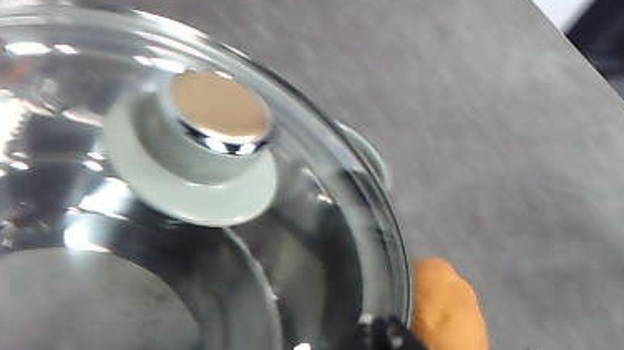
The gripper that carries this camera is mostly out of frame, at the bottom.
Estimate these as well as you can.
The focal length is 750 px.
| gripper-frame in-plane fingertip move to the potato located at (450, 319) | 4.5 cm to the right, 17.7 cm down |
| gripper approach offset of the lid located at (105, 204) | 26.8 cm |
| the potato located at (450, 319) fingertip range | 36.2 cm |
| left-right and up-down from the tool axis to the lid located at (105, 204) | 15.0 cm to the left, 8.0 cm down |
